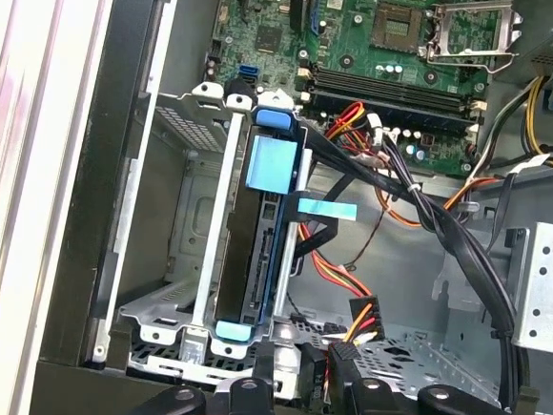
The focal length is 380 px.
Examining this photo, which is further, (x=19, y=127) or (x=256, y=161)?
(x=19, y=127)

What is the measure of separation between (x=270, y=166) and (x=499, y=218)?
16.7 centimetres

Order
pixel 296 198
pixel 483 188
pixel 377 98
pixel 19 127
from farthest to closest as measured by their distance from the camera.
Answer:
1. pixel 19 127
2. pixel 377 98
3. pixel 483 188
4. pixel 296 198

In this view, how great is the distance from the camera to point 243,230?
189 mm

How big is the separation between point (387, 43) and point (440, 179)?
12.8 centimetres

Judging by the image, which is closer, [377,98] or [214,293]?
[214,293]

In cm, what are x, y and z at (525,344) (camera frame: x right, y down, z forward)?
(11.8, 6.5, 17.6)

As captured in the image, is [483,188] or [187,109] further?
[483,188]

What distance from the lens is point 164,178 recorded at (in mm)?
286

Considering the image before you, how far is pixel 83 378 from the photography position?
0.542ft

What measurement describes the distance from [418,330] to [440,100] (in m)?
0.201

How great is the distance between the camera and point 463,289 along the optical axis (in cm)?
27.7

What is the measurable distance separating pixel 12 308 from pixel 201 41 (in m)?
0.291

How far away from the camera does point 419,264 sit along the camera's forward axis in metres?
0.337

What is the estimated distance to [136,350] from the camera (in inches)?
6.93

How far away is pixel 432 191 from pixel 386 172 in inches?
2.72

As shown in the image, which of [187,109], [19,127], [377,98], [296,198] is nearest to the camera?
[296,198]

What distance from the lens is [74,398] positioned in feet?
0.541

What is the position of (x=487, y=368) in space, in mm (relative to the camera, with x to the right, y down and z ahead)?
(144, 110, 253)

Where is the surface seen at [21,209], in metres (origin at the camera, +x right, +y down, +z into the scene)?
(-0.235, 0.002, 0.348)

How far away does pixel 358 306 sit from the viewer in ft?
0.667

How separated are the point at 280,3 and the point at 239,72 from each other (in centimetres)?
7.5

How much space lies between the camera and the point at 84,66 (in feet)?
1.164
